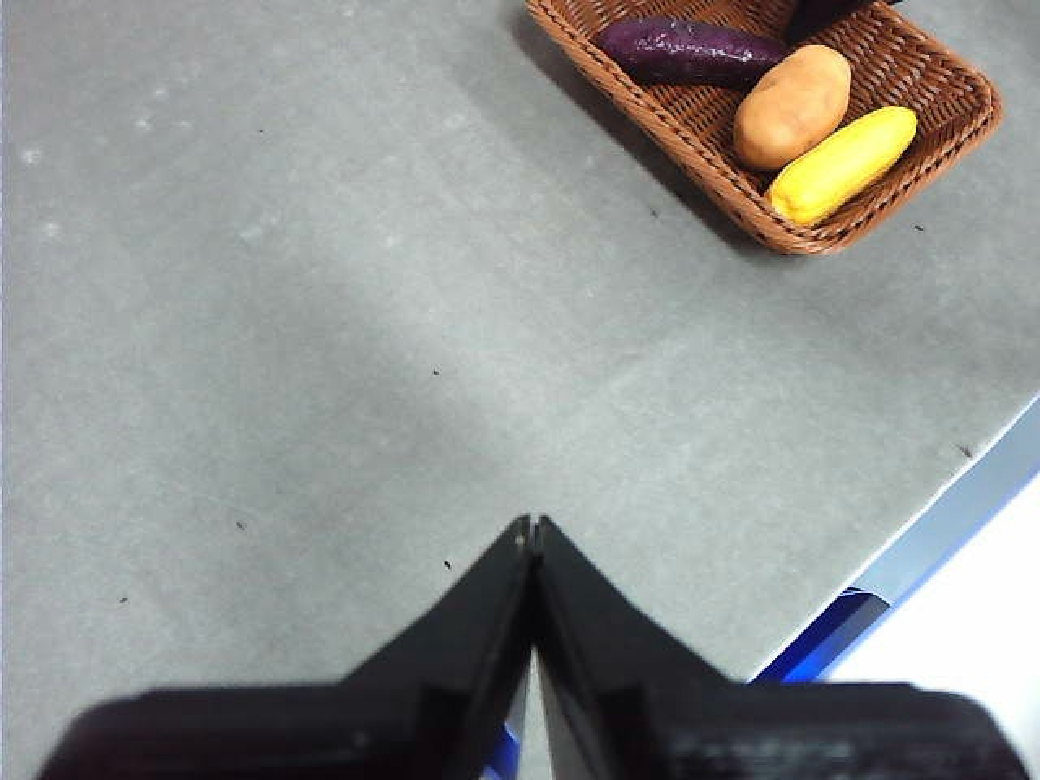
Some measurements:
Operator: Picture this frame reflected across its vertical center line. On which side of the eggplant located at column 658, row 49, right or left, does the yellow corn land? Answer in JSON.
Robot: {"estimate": "left"}
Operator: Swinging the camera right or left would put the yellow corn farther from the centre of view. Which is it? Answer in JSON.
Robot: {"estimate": "left"}
